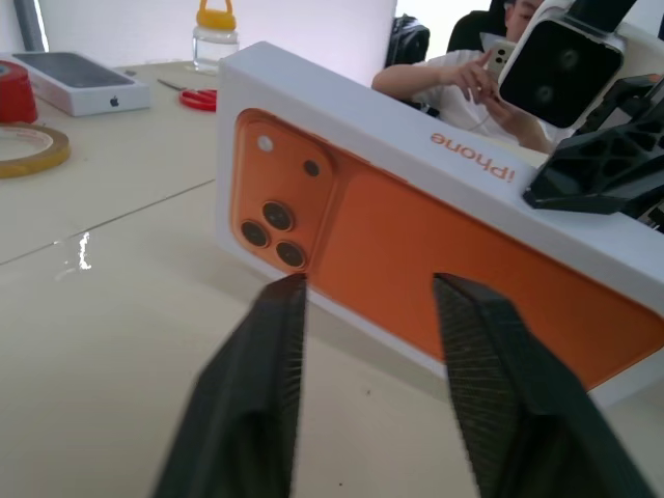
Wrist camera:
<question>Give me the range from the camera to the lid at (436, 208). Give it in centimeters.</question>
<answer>15.1</answer>
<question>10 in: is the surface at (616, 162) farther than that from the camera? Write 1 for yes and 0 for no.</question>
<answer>0</answer>
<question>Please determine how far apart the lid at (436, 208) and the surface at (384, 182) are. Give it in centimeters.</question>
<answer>2.2</answer>
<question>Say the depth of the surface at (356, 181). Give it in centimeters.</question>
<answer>16.0</answer>
